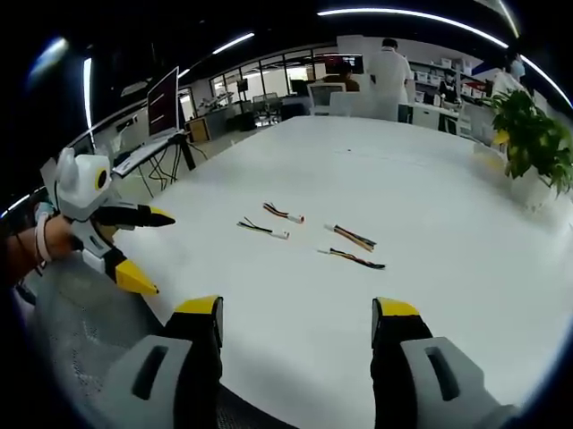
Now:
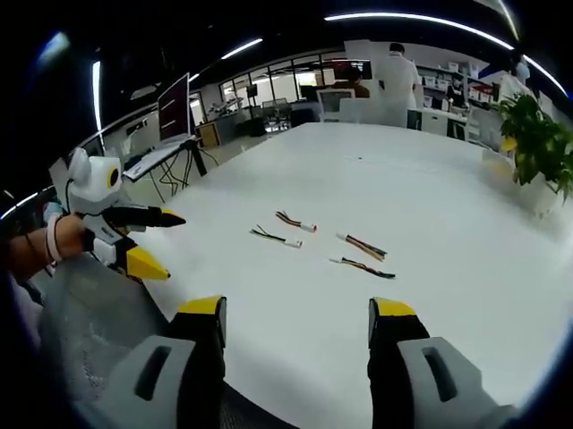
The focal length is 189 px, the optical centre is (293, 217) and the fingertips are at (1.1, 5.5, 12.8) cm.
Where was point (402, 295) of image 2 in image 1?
[393, 288]
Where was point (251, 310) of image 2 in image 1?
[241, 304]
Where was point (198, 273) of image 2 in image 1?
[187, 268]
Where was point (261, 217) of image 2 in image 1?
[249, 209]
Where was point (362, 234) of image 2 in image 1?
[351, 225]
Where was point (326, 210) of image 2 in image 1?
[314, 201]
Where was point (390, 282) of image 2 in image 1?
[380, 273]
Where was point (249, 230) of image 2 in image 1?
[236, 222]
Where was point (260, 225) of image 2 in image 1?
[247, 217]
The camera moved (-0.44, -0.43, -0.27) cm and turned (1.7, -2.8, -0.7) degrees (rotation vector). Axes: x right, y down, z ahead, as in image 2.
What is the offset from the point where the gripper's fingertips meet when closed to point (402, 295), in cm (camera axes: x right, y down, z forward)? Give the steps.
Same point in image 1: (393, 288)
Lens distortion: too large to triangulate
Depth ≈ 18.8 cm
Right of the camera ≈ 13.2 cm
Down from the camera ≈ 9.5 cm
From the fingertips = (right, down, depth) - fingertips = (13.2, 9.5, 18.8) - (1.1, 5.5, 12.8) = (12.1, 4.0, 6.0) cm
Between the fingers? no
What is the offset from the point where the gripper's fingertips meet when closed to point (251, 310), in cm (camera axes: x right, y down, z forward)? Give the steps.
Same point in image 1: (241, 304)
Lens distortion: small
Without the rotation = (241, 304) rotated by (-1.7, 2.8, 0.7) degrees = (249, 309)
Parallax in x = 249 - 251 = -2 px, too small to triangulate
Depth ≈ 20.9 cm
Right of the camera ≈ -5.2 cm
Down from the camera ≈ 11.5 cm
From the fingertips = (right, down, depth) - fingertips = (-5.2, 11.5, 20.9) - (1.1, 5.5, 12.8) = (-6.3, 6.0, 8.1) cm
Between the fingers? no
